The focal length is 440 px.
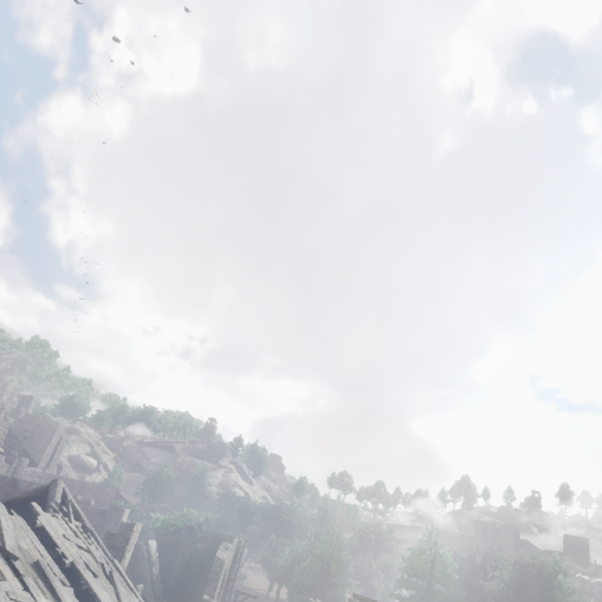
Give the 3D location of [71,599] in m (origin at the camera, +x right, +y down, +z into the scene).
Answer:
(-5.62, 7.40, 10.38)

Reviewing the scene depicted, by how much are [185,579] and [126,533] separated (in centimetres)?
1981

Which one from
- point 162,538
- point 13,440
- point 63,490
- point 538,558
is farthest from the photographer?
point 538,558

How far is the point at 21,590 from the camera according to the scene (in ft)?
28.6

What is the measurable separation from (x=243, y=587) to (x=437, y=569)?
37.1 m

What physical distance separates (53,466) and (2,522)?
2487 inches

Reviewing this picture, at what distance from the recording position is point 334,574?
103ft

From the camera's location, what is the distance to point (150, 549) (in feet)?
113

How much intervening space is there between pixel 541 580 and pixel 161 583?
39533mm

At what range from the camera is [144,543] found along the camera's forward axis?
3446 cm

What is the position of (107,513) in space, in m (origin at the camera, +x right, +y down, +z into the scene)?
(-15.87, 17.80, 35.42)

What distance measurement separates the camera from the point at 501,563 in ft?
177

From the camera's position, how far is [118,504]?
4209 cm

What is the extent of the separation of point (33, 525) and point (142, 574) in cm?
2607

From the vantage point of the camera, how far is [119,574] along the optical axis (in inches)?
594

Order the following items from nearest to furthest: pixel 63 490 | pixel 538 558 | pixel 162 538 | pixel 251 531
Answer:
pixel 63 490 → pixel 162 538 → pixel 538 558 → pixel 251 531

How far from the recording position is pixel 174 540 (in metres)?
39.2

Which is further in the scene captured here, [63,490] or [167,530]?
[167,530]

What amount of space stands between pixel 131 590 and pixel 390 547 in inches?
2041

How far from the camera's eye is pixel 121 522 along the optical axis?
35.4m

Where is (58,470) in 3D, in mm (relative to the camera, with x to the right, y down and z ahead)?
(-37033, 26632, 66867)

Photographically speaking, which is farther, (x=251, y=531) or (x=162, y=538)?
(x=251, y=531)

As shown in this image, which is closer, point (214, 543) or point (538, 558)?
point (214, 543)
